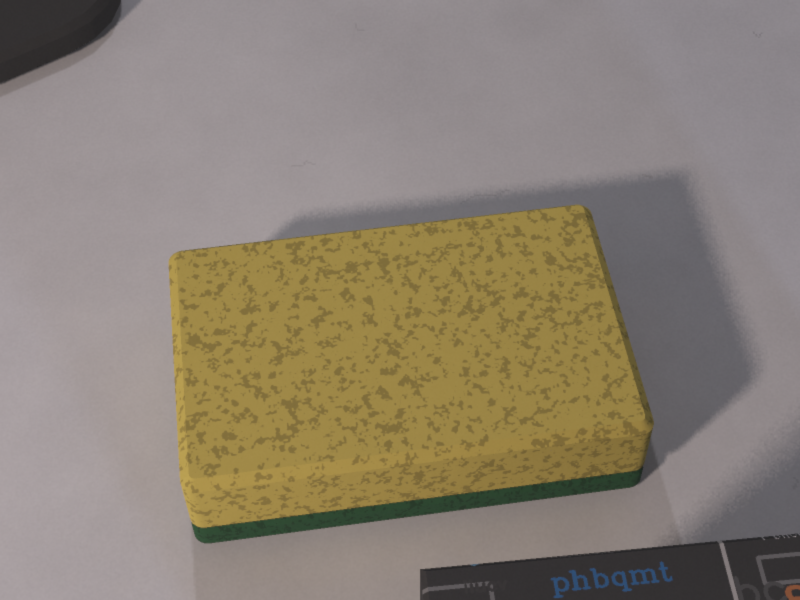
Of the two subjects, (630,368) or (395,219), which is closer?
(630,368)

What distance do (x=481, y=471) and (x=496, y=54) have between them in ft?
0.467

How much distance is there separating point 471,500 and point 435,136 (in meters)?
0.111

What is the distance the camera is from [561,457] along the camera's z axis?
28.3 centimetres

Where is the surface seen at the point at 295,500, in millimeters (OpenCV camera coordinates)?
(-21, 41, 282)

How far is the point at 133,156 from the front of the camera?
1.182 ft

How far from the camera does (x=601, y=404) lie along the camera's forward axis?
0.283 m

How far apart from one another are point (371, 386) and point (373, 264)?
32 mm

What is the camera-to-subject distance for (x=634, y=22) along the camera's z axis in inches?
15.32

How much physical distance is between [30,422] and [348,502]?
0.077 meters

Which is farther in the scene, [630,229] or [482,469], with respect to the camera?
[630,229]

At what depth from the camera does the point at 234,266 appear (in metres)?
0.306

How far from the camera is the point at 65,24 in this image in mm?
377

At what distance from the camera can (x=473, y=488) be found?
0.288 meters

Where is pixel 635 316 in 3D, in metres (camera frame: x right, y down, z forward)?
(0.055, 0.004, 0.327)

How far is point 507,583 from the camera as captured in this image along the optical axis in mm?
197

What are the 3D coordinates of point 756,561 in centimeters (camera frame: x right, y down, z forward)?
(5.1, 3.7, 19.8)

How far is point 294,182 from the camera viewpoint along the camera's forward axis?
0.354 metres

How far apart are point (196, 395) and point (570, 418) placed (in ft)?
0.250

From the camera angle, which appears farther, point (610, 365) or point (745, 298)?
point (745, 298)

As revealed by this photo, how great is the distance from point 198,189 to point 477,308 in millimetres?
92
